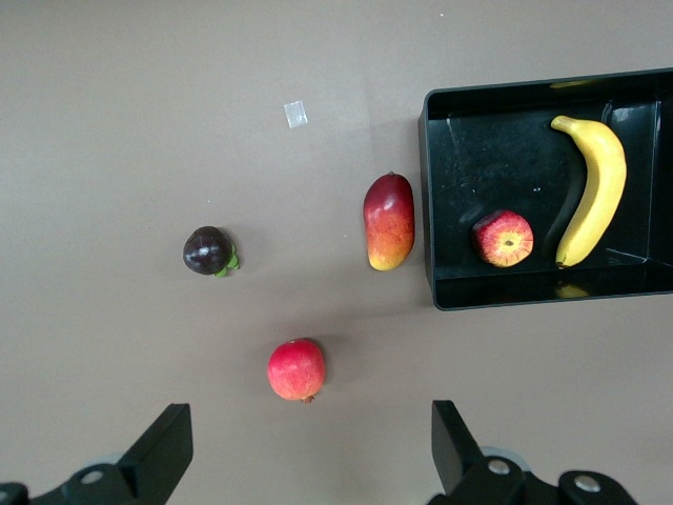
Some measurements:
Prompt: How far is the apple located at 503,234 from my fingertips in cm?
Response: approx. 38.6cm

